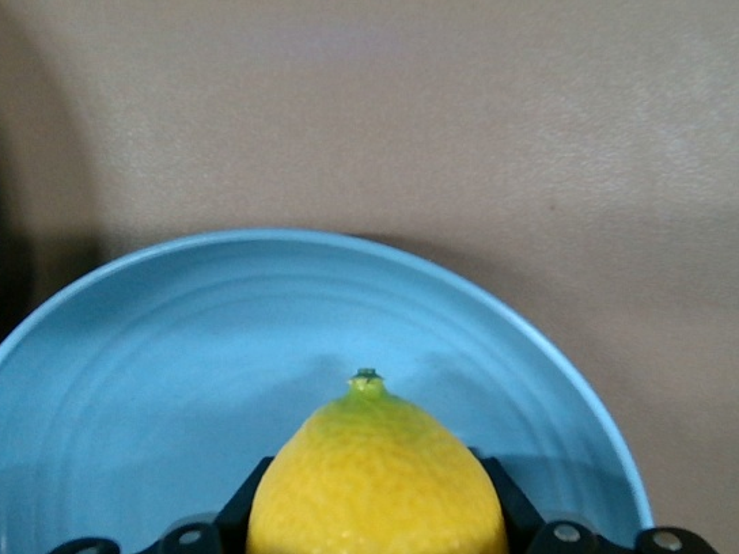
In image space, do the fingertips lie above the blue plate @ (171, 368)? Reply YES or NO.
NO.

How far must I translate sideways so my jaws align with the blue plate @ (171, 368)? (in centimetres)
That's 6.1cm to the left.

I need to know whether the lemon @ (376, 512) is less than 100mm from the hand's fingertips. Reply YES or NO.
YES.

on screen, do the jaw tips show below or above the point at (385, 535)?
The jaw tips appear above the point at (385, 535) in the picture.

